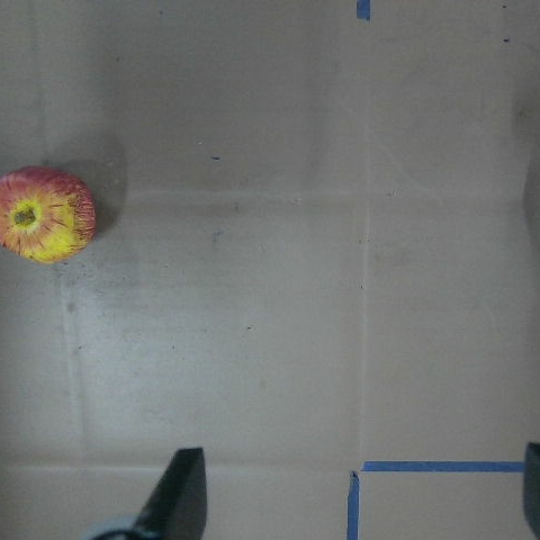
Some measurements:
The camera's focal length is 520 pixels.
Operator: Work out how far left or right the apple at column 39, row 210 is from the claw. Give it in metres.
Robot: Left by 0.21 m
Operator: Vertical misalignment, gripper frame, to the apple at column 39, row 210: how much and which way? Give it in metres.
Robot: Up by 0.08 m
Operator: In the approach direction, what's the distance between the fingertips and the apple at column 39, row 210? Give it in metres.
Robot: 0.21 m
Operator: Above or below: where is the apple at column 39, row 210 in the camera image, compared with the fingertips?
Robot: Above
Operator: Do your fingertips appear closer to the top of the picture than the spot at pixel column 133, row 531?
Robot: Yes
